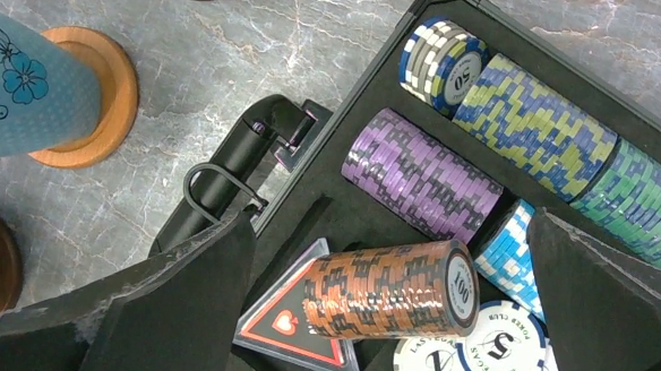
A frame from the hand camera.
### Determine the left-right offset of the blue flower-print mug at <8, 93> from the fingertips. Report lengths in cm. Use signs: + is right.
-17.5

### After going 20cm forward, am I still short of the blue flower-print mug at <8, 93>? (yes/no)
no

